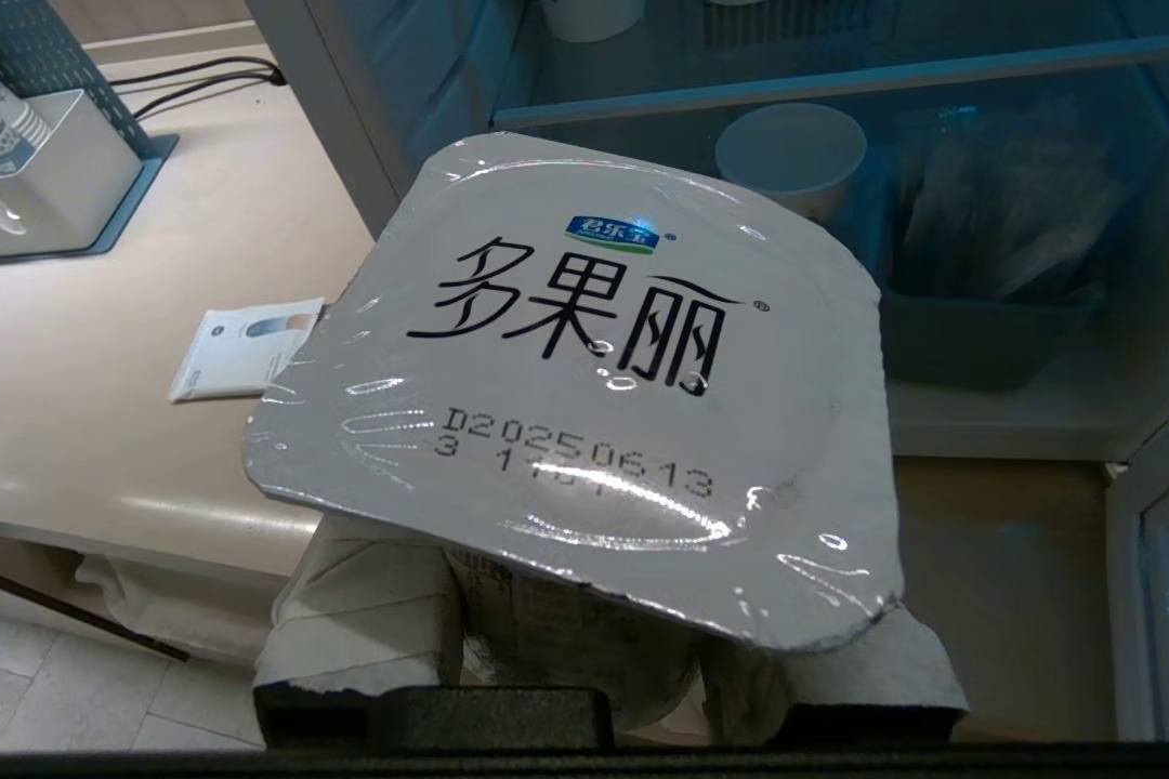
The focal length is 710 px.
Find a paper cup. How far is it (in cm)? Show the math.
Pixel: (789, 153)
Edges: (733, 122), (852, 178)
Span in the image = sqrt((852 - 733)^2 + (178 - 122)^2) = 132 px
Physical span: about 7.3 cm
Depth = focal length * physical span / span in the image = 710 * 7.3 / 132 = 39.3 cm
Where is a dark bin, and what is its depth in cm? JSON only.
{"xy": [989, 315], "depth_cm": 31.4}
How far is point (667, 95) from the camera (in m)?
0.331
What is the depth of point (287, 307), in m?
0.620
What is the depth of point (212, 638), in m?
1.036
